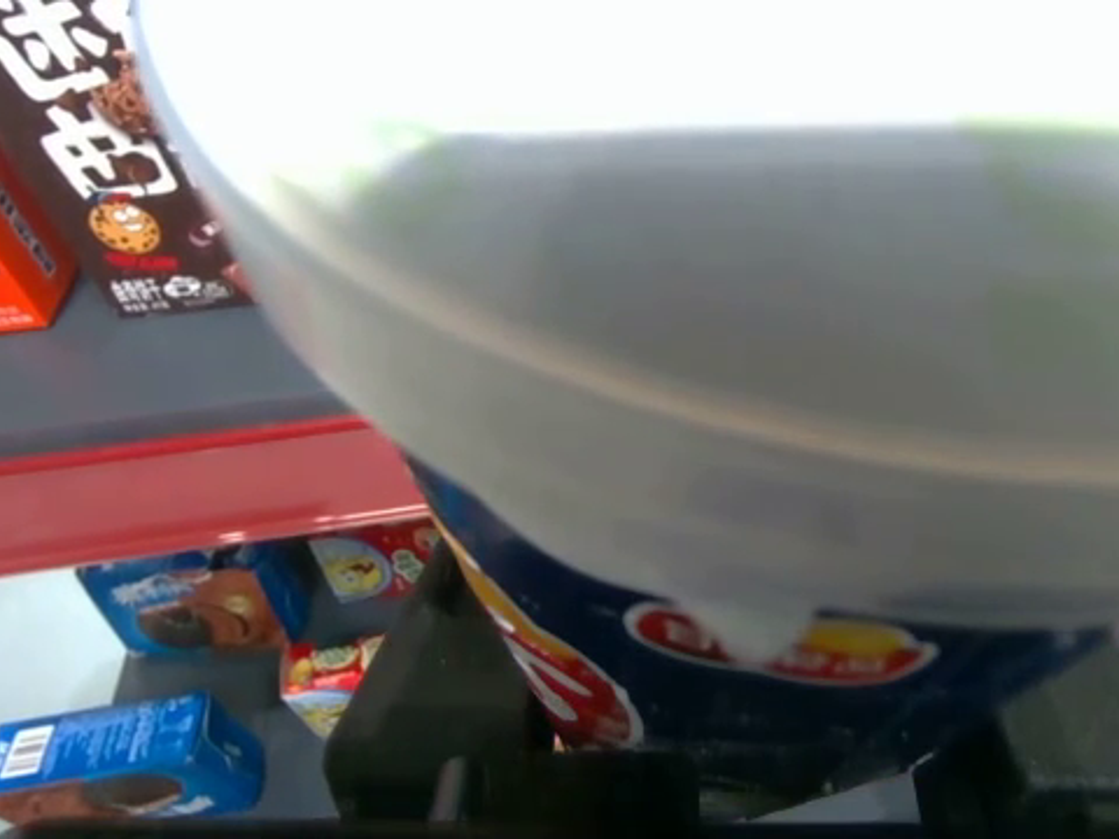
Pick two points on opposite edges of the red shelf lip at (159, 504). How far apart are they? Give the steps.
Real size ~ 3.8 cm
Edges: (151, 441), (165, 550)
Size in the image = sqrt((165 - 151)**2 + (550 - 441)**2) = 110 px
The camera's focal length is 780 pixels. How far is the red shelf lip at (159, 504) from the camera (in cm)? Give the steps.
Distance = focal length * real size / size in the image = 780 * 3.8 / 110 = 26.9 cm
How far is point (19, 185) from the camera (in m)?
0.27
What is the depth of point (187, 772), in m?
0.48
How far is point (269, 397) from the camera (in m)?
0.26
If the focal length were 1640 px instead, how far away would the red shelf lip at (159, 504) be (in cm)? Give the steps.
Distance = focal length * real size / size in the image = 1640 * 3.8 / 110 = 56.7 cm
